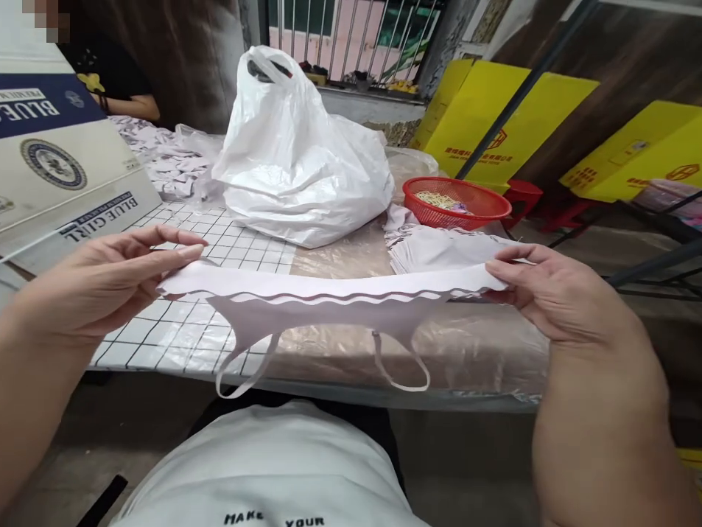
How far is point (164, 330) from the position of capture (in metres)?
0.332

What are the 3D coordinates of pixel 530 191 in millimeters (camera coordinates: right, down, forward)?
(1438, -773, 2079)

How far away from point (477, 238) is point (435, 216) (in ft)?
0.713

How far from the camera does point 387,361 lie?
378mm

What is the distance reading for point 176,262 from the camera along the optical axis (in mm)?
157

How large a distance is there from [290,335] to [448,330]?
0.925ft

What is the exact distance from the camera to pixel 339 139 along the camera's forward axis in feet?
1.584

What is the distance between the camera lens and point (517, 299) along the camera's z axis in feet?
0.841

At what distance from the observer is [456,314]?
0.483m

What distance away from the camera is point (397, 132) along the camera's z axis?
6.100ft

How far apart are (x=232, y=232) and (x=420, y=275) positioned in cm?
49.5

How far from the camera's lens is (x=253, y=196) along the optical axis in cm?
46.6

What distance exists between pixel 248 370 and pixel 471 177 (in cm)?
213.3

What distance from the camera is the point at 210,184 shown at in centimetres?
60.0

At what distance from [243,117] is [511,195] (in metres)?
2.391

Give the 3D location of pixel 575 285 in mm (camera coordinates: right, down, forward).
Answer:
(172, 24, 202)

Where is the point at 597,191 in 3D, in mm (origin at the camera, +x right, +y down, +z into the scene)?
(1773, -688, 1911)

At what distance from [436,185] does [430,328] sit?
0.668 metres
